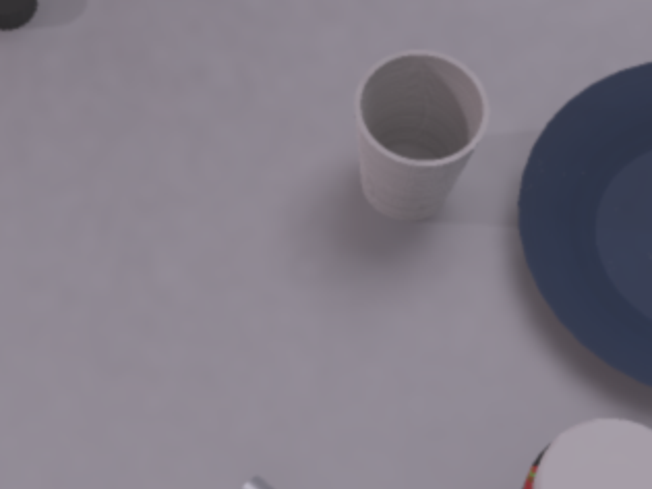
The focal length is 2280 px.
Prompt: Please tell me the depth of the point at (468, 471) as seen from the camera.
Response: 3.8 feet

Prompt: Work out how far the point at (648, 199) is from the point at (468, 471).
Response: 0.6 feet

Prompt: In three-dimensional space, how far apart are the point at (446, 322) and the point at (408, 83)?
Response: 0.4 feet

